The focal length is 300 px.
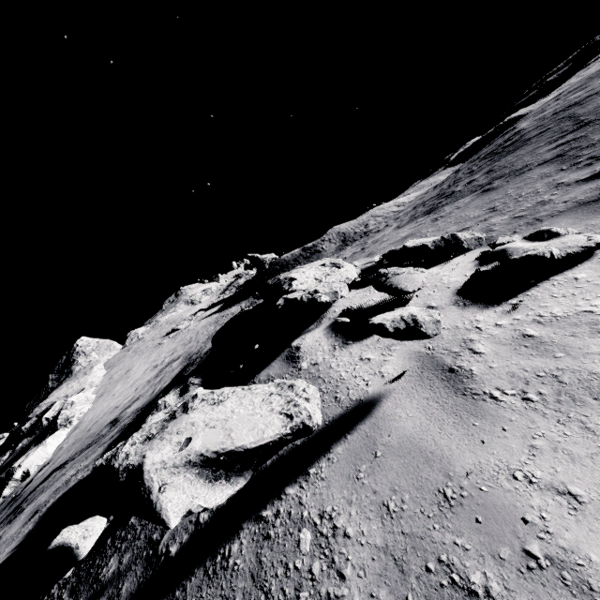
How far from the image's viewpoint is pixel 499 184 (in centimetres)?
845

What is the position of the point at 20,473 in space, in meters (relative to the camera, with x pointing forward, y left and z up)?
(18.30, 17.07, -10.61)

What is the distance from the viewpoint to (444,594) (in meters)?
1.45

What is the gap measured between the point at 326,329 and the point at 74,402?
95.2 ft

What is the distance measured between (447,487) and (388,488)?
0.39 m

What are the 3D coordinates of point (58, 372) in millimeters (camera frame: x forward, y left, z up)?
(46406, 37343, -11239)

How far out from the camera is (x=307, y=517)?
222cm

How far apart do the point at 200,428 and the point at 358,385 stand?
1790 mm

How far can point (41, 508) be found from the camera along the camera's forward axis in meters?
7.51

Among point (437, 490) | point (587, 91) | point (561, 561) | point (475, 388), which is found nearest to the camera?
point (561, 561)

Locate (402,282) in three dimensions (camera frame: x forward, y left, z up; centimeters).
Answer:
(417, -143, 24)

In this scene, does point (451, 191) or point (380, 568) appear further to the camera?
point (451, 191)

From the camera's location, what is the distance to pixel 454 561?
1529 mm

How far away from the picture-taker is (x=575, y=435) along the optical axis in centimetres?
172

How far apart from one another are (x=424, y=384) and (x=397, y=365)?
1.52ft

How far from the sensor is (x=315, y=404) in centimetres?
189

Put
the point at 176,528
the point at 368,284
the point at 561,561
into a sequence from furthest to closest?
1. the point at 368,284
2. the point at 176,528
3. the point at 561,561

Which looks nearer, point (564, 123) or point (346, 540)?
point (346, 540)

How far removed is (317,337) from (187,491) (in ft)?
10.9

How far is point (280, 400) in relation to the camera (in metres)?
1.87

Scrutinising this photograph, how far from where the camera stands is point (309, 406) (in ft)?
5.99

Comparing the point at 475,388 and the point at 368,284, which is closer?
the point at 475,388

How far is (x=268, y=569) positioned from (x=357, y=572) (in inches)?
27.9
